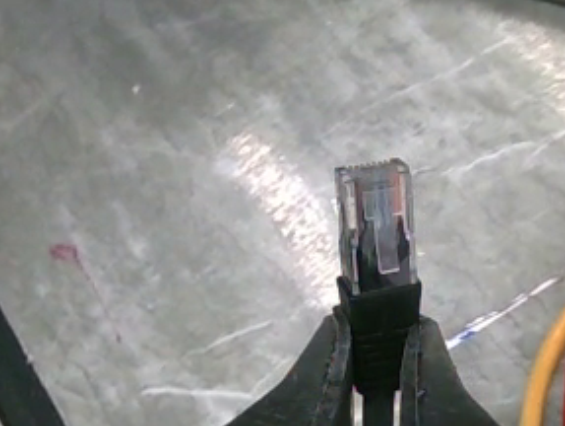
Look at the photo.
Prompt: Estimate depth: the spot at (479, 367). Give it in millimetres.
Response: Around 222 mm.

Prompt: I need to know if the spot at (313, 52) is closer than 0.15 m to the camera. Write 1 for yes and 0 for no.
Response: 0

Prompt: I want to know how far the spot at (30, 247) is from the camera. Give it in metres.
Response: 0.276 m.

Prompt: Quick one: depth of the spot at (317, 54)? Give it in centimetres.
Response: About 24.4 cm.

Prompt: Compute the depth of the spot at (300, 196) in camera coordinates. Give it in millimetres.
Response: Looks like 244 mm.

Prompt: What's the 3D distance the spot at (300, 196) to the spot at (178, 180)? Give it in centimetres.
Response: Roughly 4.2 cm in a straight line.

